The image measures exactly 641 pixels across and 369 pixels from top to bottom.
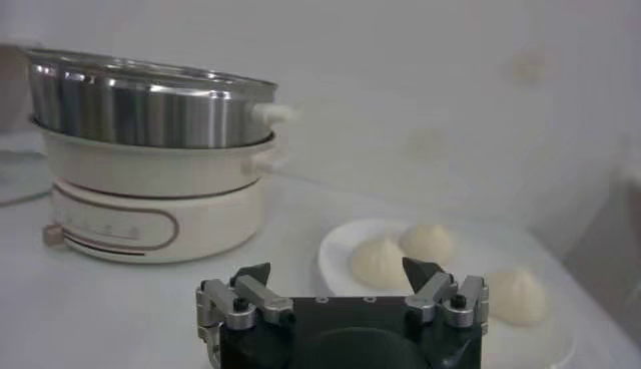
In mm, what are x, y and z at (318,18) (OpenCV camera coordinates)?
(-8, -353, 676)

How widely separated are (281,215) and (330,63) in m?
0.338

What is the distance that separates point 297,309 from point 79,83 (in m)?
0.290

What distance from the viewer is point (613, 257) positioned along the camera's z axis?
0.658 metres

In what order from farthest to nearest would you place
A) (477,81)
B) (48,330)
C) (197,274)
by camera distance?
(477,81) > (197,274) > (48,330)

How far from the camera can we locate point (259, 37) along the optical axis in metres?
0.709

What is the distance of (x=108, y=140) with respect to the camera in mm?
310

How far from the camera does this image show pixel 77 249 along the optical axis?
14.24 inches

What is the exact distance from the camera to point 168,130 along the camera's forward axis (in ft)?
1.049

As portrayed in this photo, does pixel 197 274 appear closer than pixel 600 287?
Yes

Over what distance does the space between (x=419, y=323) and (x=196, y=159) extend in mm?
281

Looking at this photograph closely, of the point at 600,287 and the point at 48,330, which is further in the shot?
the point at 600,287

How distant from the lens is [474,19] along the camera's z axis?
62.0cm

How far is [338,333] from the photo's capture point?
13.7 centimetres

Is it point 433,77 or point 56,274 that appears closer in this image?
point 56,274

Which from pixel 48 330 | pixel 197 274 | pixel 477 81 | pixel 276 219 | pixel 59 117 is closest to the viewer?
pixel 48 330

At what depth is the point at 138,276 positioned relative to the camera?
36.3 cm

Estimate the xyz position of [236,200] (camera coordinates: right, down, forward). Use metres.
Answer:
(-0.105, 0.011, 0.401)

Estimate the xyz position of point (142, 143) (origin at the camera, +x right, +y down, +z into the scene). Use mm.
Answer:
(-174, -45, 316)

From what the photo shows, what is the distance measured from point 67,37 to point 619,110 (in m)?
1.215

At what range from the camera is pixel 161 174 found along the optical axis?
13.28 inches

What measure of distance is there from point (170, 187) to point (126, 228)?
6.7 cm

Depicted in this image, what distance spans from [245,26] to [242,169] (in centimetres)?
46.4
